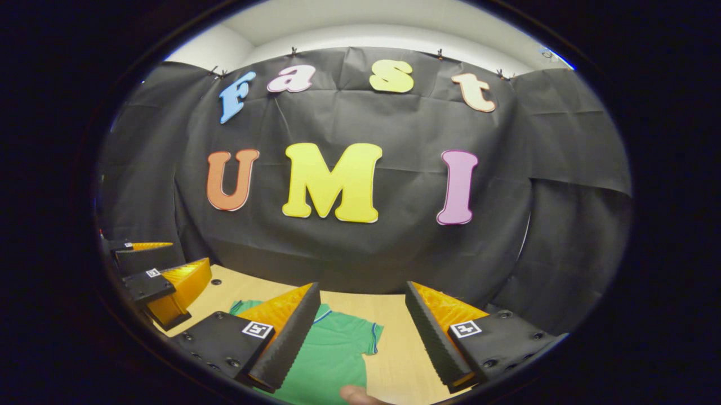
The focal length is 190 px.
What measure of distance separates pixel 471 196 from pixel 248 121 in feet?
3.215

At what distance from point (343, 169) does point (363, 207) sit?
0.168 meters

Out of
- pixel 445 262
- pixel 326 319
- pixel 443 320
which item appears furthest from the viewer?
pixel 445 262

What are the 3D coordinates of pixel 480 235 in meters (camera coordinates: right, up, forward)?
(0.488, -0.133, 0.620)

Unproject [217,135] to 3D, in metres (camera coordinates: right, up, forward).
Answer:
(-0.696, 0.394, 0.591)

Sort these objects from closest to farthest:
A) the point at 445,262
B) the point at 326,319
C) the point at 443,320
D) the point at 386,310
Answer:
the point at 443,320, the point at 326,319, the point at 386,310, the point at 445,262

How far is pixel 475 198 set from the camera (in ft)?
1.973

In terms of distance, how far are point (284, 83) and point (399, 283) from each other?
3.693ft

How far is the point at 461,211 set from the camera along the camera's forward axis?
1.998 feet

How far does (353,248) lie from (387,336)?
372mm

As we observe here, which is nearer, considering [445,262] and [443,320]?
[443,320]

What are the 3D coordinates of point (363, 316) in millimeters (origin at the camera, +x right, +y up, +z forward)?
(4, -437, 529)

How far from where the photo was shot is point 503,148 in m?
0.565

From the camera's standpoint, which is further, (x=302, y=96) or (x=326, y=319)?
(x=302, y=96)

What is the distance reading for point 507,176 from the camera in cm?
58.0

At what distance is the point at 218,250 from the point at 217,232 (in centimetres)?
10.8

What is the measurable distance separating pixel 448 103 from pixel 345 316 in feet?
3.321

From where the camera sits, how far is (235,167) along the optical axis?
0.611 metres

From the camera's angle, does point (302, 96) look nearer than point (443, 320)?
No

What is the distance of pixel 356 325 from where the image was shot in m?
0.477

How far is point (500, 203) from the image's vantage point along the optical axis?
0.597 meters

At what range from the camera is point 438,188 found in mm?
604

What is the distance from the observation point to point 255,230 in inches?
24.82
